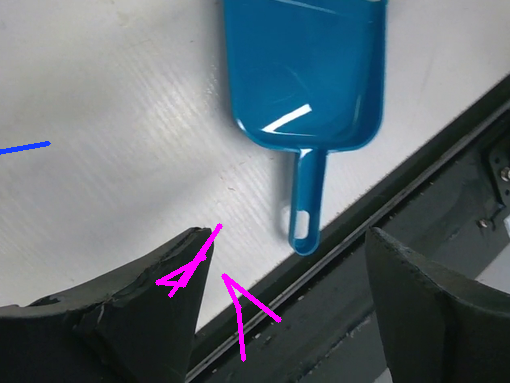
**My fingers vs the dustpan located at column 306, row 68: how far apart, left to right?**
right 0.8 centimetres

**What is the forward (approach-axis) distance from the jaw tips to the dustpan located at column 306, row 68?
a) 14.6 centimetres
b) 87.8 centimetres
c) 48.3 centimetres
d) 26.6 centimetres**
a) 14.6 centimetres

